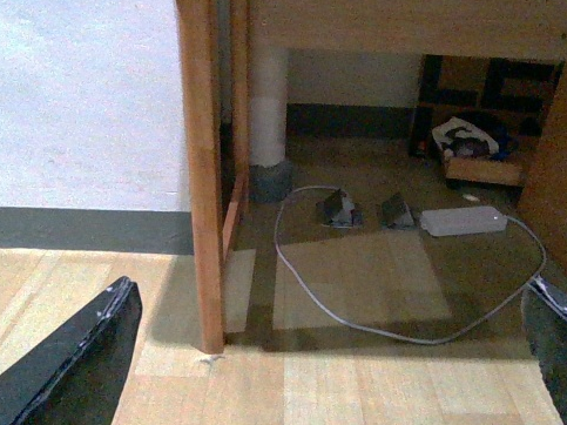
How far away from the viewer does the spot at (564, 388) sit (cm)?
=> About 8.7 centimeters.
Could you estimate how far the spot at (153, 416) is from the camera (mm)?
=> Approximately 676 millimeters.
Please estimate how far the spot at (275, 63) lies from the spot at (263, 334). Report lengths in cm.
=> I get 55.2 centimeters.
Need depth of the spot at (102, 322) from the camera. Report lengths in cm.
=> 8.5 centimeters from the camera.
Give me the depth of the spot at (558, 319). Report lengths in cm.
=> I'd say 8.7 centimeters.
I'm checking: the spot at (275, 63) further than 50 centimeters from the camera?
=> Yes
